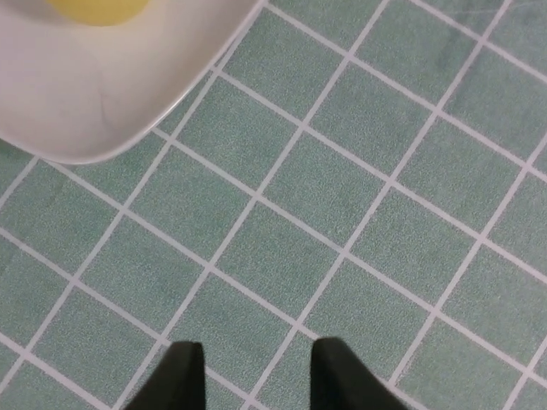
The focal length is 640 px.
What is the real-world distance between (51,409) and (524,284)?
22.6cm

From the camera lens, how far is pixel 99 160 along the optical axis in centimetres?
28.2

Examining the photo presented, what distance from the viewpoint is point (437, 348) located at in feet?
0.983

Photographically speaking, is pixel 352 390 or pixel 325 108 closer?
pixel 352 390

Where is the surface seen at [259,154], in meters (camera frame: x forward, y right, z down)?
(0.308, -0.007, -0.024)

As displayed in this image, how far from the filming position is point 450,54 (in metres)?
0.319

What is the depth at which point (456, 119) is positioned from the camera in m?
0.315

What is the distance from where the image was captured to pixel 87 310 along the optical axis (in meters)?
0.294

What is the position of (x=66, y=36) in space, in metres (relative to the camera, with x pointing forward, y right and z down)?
(0.301, -0.098, -0.080)

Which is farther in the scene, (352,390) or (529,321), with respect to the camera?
(529,321)

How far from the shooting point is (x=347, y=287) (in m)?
0.301

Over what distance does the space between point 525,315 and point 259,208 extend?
13.2 cm

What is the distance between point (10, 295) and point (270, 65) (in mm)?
166

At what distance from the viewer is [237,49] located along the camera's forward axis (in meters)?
0.315

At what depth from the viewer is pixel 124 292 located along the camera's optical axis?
0.296 m

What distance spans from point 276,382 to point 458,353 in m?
0.085

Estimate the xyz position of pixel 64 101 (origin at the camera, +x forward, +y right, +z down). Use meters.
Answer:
(0.297, -0.098, -0.049)

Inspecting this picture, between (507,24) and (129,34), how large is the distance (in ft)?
0.599

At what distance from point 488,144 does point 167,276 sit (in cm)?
16.5

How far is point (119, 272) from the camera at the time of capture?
297mm
